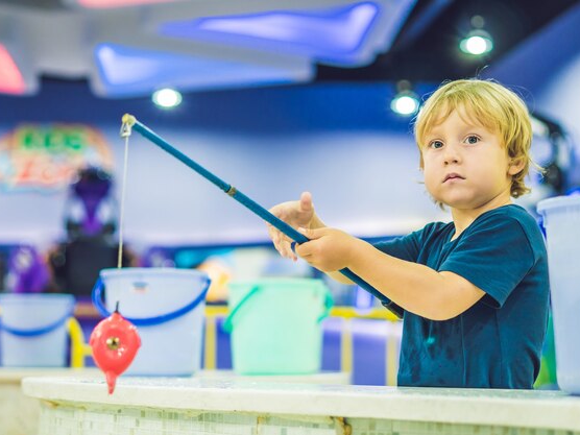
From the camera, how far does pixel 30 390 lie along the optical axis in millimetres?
1325

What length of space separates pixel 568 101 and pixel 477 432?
19.6 ft

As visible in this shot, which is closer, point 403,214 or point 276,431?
point 276,431

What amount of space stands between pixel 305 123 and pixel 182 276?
20.3 ft

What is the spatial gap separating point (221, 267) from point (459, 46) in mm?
3062

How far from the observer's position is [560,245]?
1002 millimetres

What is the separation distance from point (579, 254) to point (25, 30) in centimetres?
607

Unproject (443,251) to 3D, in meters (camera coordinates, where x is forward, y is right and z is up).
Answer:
(1.42, 0.27, -0.06)

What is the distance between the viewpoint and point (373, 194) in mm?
7982

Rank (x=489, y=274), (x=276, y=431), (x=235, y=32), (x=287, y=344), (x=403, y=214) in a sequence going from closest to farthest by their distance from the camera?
(x=276, y=431), (x=489, y=274), (x=287, y=344), (x=235, y=32), (x=403, y=214)

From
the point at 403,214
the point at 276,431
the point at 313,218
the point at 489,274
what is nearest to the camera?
the point at 276,431

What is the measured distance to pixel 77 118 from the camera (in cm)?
830

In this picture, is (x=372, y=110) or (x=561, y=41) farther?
(x=372, y=110)

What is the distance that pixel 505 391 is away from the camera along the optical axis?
40.2 inches

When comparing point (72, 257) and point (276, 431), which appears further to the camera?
point (72, 257)

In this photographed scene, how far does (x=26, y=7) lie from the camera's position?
6.00 meters

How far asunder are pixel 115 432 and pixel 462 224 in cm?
67

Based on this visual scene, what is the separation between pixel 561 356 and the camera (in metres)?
1.01

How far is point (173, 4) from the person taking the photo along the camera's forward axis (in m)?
5.77

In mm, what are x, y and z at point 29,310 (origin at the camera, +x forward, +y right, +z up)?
(3346, -1061, -379)

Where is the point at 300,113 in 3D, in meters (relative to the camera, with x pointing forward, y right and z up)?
(8.28, 0.11, 1.06)

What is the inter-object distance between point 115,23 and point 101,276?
4287 mm

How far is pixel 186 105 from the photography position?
837 cm
